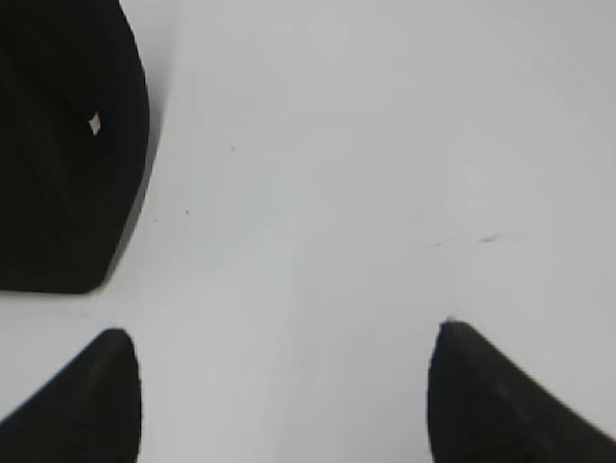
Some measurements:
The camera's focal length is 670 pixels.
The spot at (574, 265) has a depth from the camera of 15.9 in.
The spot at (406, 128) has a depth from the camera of 18.2 in.
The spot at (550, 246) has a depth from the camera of 16.2 in.
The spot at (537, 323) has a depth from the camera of 15.1 in.
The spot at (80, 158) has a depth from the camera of 15.0 in.
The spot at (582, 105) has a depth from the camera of 18.7 in.
